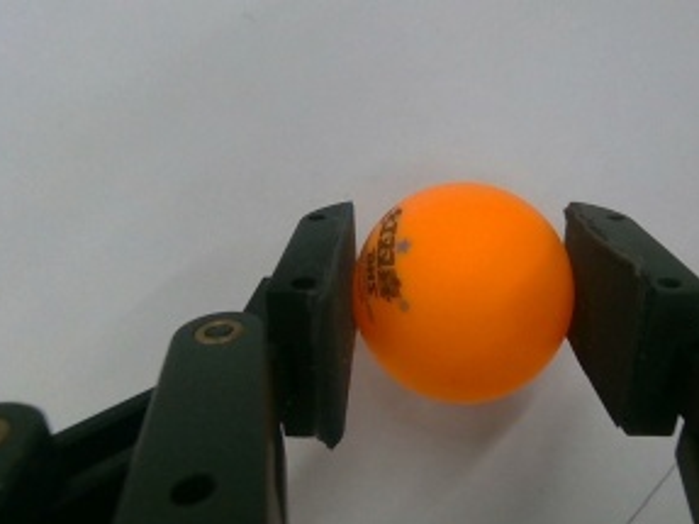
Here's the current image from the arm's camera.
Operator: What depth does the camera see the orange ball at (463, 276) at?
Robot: 0.084 m
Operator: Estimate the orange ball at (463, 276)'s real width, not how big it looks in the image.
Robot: 0.038 m
